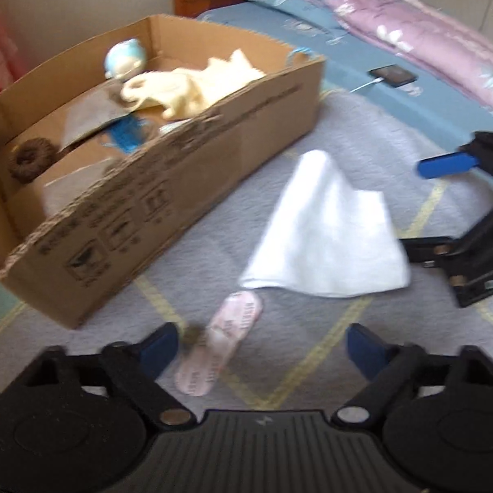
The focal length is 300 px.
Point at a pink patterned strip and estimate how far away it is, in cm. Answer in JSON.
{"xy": [220, 343], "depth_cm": 16.6}
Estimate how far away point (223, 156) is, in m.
0.181
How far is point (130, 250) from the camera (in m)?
0.162
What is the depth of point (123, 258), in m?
0.161
